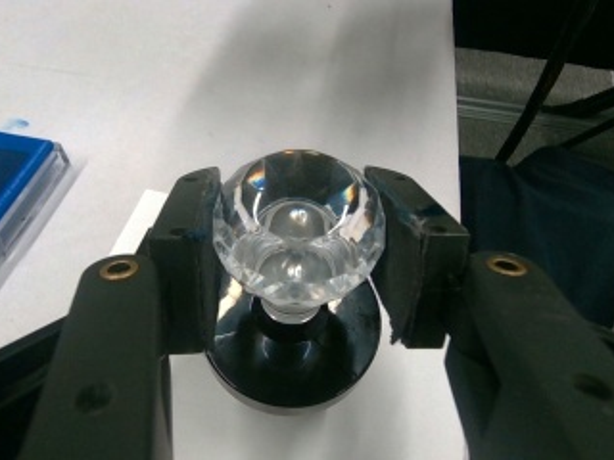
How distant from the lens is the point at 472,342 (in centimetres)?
7.4

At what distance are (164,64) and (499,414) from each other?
24.7cm

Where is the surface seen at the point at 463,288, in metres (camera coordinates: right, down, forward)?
(0.028, 0.011, 0.078)

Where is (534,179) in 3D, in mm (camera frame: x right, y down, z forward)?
(148, -33, 285)

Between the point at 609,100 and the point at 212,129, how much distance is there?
129.5 cm

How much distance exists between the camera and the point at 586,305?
234mm

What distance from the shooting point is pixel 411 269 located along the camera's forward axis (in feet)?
0.269

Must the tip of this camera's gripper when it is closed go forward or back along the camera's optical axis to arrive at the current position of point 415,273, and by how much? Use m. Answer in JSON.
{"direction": "back", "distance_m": 0.027}

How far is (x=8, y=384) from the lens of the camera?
62mm

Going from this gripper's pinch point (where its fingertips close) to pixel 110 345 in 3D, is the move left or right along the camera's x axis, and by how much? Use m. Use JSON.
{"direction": "left", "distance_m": 0.023}

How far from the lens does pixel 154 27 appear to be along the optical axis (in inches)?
10.31

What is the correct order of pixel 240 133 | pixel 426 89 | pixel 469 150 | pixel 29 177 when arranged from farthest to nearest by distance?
pixel 469 150, pixel 426 89, pixel 240 133, pixel 29 177

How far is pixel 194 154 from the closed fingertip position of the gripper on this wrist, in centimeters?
11.4

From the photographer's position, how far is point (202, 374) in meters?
0.145

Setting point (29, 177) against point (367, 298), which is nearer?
point (367, 298)

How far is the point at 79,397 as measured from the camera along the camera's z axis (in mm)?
49

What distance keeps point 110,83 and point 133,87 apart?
1.4cm

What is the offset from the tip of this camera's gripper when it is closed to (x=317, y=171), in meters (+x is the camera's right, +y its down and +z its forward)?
(0.007, -0.008, -0.019)

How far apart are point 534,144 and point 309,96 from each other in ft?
3.707

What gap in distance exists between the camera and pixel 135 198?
0.186 metres

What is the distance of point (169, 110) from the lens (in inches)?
8.66

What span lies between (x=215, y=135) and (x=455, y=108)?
0.433 feet

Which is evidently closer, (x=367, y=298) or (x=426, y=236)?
(x=426, y=236)

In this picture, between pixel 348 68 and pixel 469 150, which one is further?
pixel 469 150

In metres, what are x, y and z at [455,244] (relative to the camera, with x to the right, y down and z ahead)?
(0.027, 0.003, 0.079)

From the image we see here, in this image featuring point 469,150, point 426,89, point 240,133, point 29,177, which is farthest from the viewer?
point 469,150

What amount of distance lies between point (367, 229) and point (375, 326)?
0.034m
